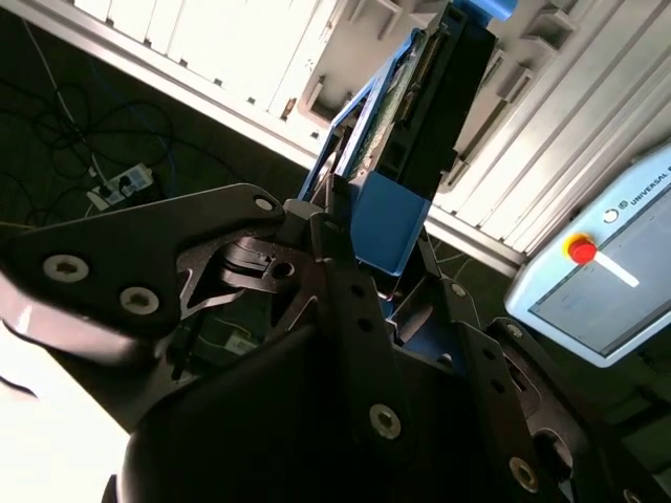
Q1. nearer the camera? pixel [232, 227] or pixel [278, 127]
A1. Pixel [232, 227] is closer.

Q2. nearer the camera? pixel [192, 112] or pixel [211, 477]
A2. Pixel [211, 477] is closer.

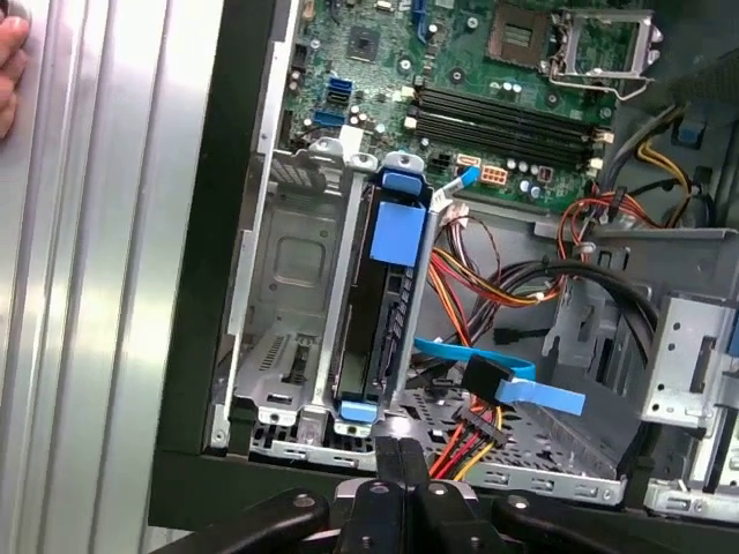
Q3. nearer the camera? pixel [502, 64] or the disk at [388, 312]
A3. The disk at [388, 312] is closer.

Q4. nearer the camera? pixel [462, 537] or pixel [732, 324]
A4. Pixel [462, 537] is closer.

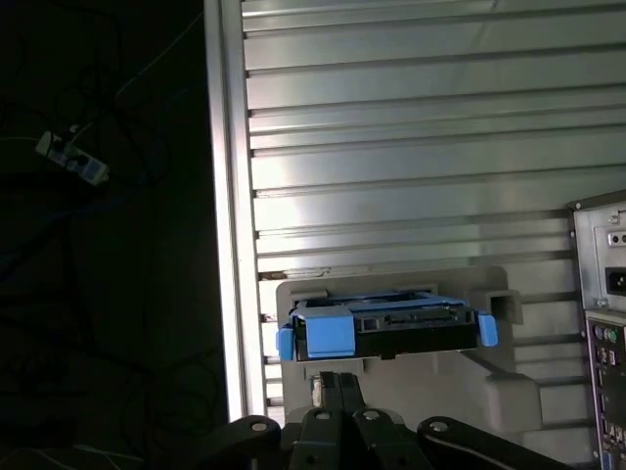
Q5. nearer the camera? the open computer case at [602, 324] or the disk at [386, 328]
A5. The disk is closer.

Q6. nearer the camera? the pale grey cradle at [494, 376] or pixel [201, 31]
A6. The pale grey cradle at [494, 376] is closer.

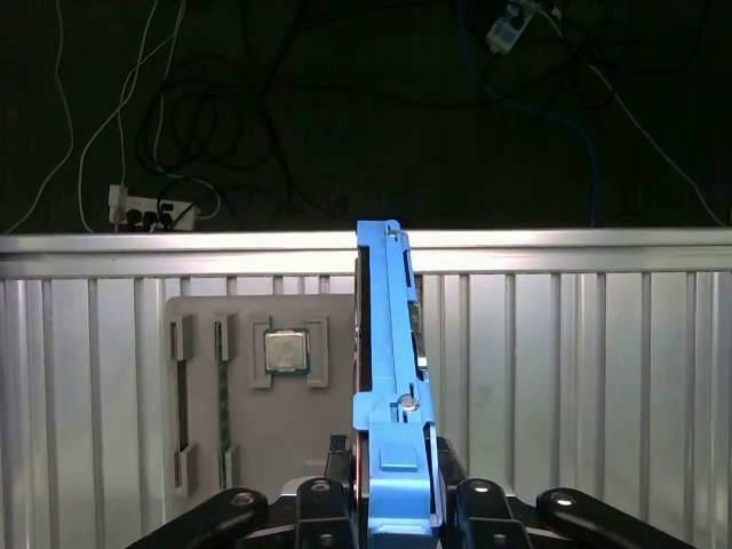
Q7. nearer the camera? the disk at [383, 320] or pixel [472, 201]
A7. The disk at [383, 320] is closer.

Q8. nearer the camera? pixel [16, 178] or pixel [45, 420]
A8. Pixel [45, 420] is closer.

